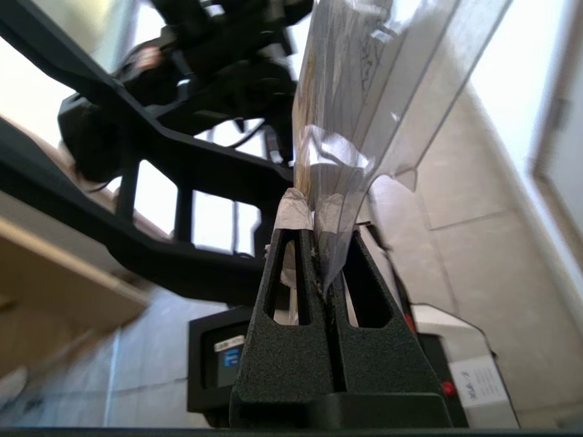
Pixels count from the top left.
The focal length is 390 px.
Q1. From this vantage point, how far off is the surface at [539, 273]?
A1. The camera is 4 ft from the surface at [539, 273].

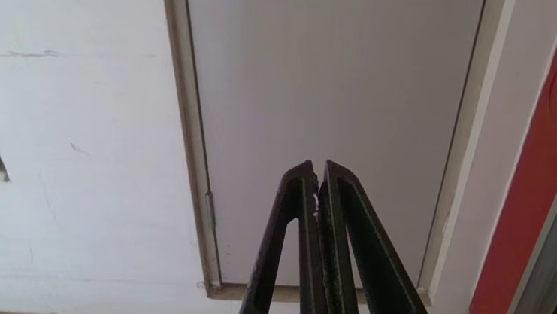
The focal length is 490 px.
Q2. From this vantage point, how far off is the surface at [363, 146]?
A2. The camera is 3 ft from the surface at [363, 146].

